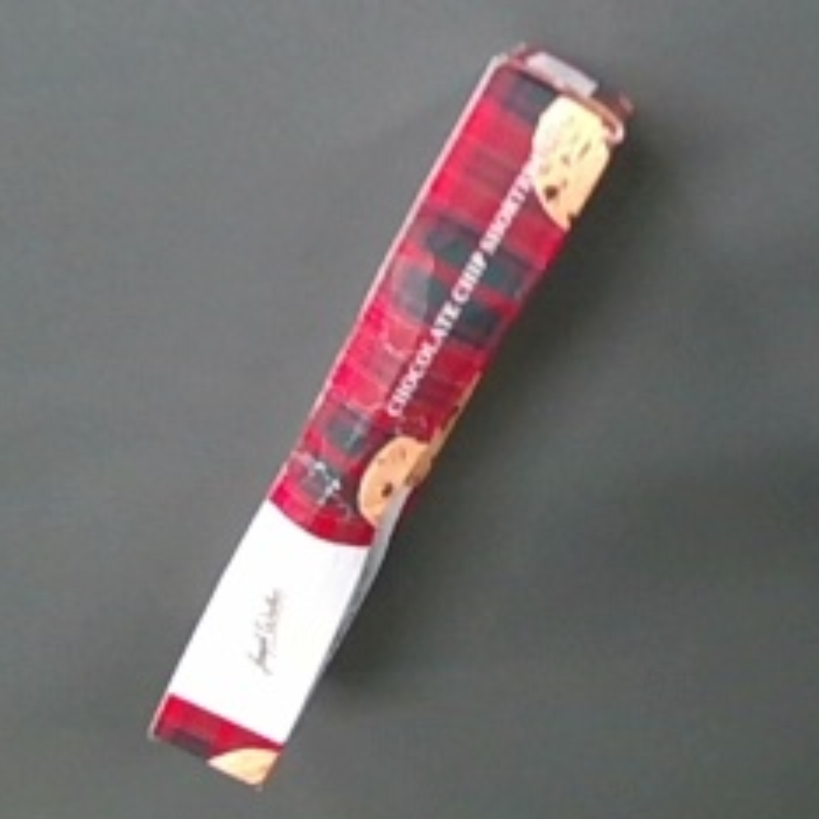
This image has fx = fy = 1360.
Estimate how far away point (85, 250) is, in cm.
46.0
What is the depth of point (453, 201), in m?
0.365
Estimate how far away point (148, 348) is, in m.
0.470
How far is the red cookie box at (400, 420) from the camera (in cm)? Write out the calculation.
Physical size ≈ 3.8 cm
Edge pixels: (326, 379), (442, 443)
Size in the image = √((442 − 326)² + (443 − 379)²) = 132 px
Distance from the camera = focal length × physical size ÷ size in the image = 1360 × 3.8 ÷ 132 = 39.2 cm
